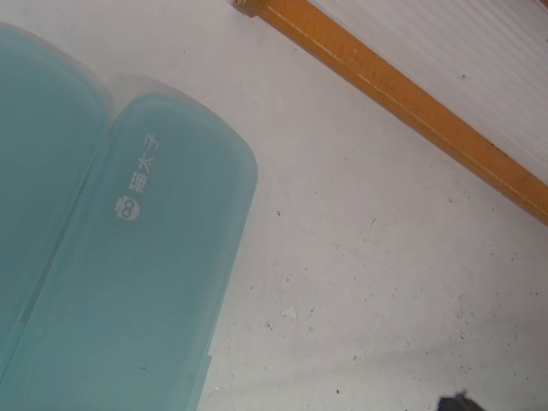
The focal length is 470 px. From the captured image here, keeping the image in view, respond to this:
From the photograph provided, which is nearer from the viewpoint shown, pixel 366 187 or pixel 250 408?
pixel 250 408

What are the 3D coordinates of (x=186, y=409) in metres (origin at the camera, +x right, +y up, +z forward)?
(-0.037, -0.077, 0.198)

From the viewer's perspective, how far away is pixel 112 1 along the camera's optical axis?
21.1 centimetres

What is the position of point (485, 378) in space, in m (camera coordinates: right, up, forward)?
(0.124, -0.096, 0.326)

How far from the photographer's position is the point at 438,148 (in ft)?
1.079

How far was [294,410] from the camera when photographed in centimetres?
24.1

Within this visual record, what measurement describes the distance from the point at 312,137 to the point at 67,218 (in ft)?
0.473

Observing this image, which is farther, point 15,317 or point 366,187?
point 366,187

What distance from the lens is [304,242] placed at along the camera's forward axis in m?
0.257

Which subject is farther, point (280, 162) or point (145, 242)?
point (280, 162)

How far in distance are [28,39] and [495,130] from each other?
304 mm

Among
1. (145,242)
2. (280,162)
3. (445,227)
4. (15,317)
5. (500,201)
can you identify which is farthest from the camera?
(500,201)

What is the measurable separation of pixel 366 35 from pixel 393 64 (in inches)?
0.95

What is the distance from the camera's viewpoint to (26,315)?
0.166m

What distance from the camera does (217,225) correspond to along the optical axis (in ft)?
0.686

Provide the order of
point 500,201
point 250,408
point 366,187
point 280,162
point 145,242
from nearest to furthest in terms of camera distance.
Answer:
point 145,242, point 250,408, point 280,162, point 366,187, point 500,201

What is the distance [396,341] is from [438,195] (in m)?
0.093

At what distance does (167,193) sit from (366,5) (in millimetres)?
175

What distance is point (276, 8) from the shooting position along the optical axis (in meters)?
0.241

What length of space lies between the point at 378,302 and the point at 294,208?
0.231 feet

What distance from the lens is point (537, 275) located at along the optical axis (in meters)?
0.371

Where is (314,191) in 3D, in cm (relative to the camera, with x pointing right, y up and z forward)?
(2.0, 0.8, 26.6)

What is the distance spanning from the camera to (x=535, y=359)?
0.358 meters
